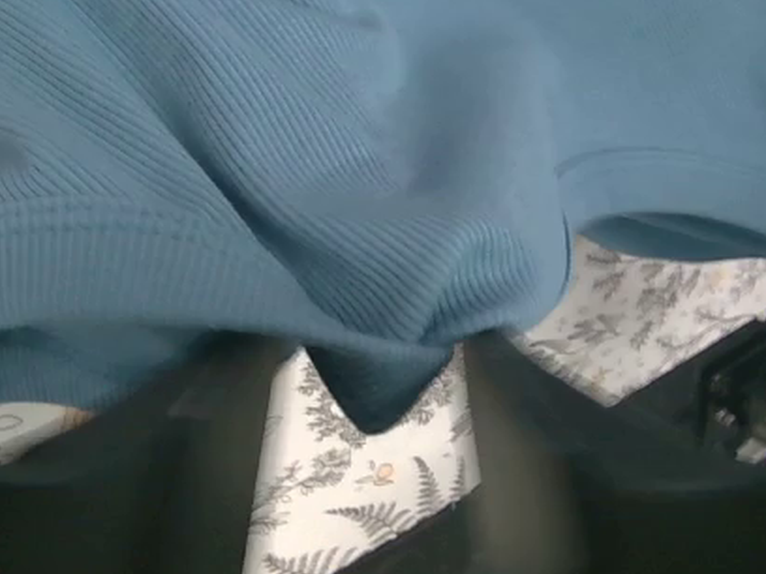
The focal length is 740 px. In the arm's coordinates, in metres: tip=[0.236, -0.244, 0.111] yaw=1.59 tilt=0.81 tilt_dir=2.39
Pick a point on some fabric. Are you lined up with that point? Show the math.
Fabric: pixel (295, 55)
Spot straight below the gripper: (190, 206)
Offset right in the image ≈ -0.001 m
Offset up in the image ≈ 0.050 m
Image right, in the arm's axes = (cos(yaw), sin(yaw)) = (cos(1.59), sin(1.59)) = (-0.019, 1.000)
Image up, in the arm's axes = (-sin(yaw), cos(yaw)) = (-1.000, -0.019)
Move = offset right · image right + offset up · image up = -0.001 · (-0.019, 1.000) + 0.050 · (-1.000, -0.019) = (-0.050, -0.002) m
Goal = tip + move = (0.236, -0.244) + (-0.050, -0.002) = (0.186, -0.246) m
Distance to move = √((-0.050)² + (-0.002)²) = 0.050 m
Lined up (within 0.02 m)? 0.050 ≥ 0.02, so no
